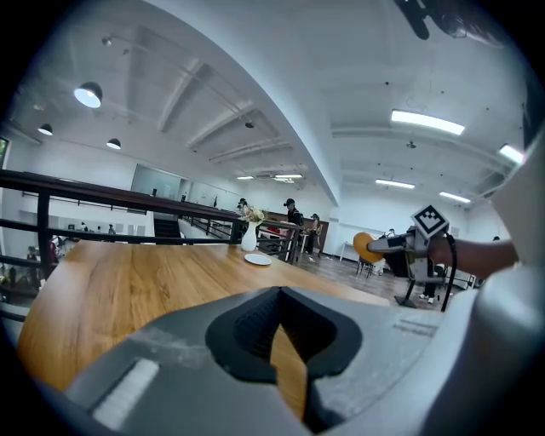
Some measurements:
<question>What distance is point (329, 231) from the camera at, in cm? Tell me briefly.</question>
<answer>The range from the camera to point (329, 231) is 477.8 centimeters.</answer>
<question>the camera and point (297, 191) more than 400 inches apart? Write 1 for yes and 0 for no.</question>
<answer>0</answer>
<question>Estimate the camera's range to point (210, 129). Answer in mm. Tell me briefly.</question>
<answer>Point (210, 129) sits 3433 millimeters from the camera.</answer>
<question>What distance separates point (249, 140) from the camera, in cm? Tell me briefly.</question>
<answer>Relative to the camera, point (249, 140) sits at a depth of 389.2 centimeters.</answer>
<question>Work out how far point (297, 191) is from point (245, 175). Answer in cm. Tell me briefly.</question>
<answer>Straight-line distance, point (297, 191) to point (245, 175): 275.5 centimeters.</answer>
